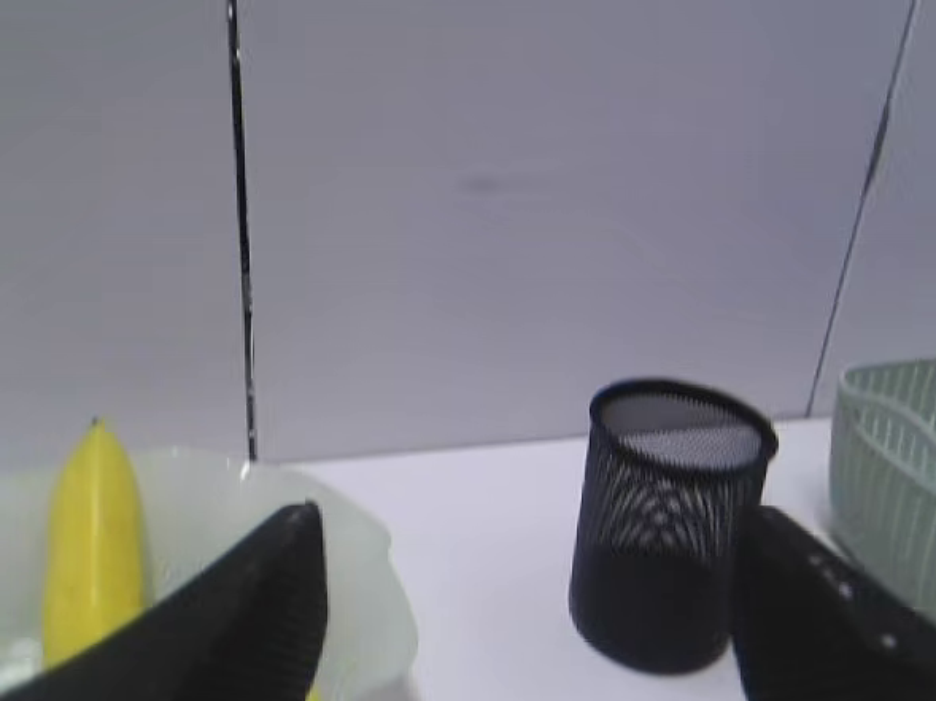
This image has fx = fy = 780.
Q: Sideways adjustment for the banana @ (92,576) (inches)?
A: Roughly 6.4 inches left.
Q: Which direction along the image's vertical axis must the gripper shift to point at the banana @ (92,576)?
A: Move the hand down.
Q: How far does the hand have to reach forward to get level with the banana @ (92,576) (inches)?
A: 5.8 inches from the fingertips.
